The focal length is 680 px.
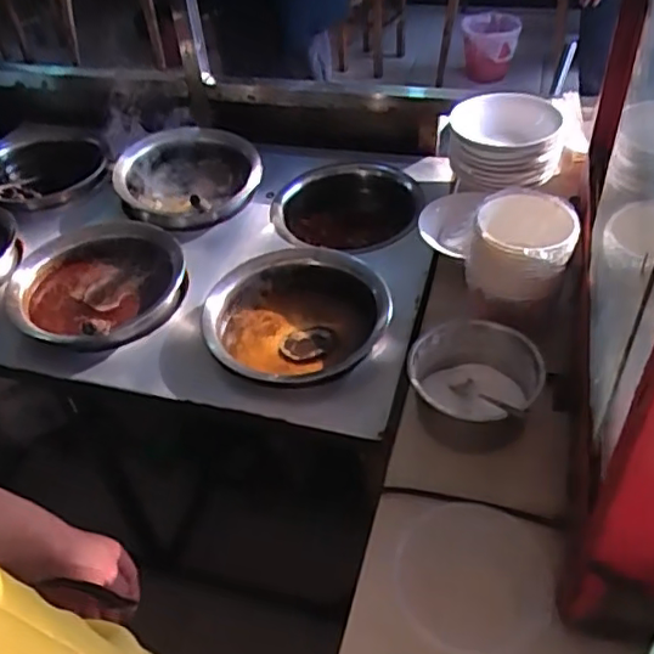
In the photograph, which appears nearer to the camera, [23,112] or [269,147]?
[269,147]

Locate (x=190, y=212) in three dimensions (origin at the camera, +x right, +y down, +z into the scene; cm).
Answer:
(-25.3, -21.3, 125.6)

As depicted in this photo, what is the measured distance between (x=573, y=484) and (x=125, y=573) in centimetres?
47.6

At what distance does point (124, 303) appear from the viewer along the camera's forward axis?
109.0 centimetres

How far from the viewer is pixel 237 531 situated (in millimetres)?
1275

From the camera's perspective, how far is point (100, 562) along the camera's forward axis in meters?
0.665

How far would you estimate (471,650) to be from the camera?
62.4cm

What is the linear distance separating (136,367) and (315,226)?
53.3 centimetres

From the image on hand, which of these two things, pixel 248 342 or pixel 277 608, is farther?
pixel 277 608

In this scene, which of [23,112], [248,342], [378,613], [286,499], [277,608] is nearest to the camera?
[378,613]

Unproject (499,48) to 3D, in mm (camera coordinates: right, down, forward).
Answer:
(624, -1012, 2460)

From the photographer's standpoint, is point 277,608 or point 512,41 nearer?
point 277,608

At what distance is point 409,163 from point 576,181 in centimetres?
29.6

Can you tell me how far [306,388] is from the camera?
3.048 ft

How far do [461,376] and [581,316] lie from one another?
0.546 ft

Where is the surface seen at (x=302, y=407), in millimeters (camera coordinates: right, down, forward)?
(-33, 106, 892)

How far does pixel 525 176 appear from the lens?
42.24 inches

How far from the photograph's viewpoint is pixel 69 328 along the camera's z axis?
40.49 inches

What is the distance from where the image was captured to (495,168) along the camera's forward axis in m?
1.082

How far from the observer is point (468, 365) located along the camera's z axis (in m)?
0.880

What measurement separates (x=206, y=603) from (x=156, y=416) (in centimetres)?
55.3

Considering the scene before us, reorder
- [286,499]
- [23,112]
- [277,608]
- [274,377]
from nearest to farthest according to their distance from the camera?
1. [274,377]
2. [286,499]
3. [277,608]
4. [23,112]

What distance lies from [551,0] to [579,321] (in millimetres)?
2145
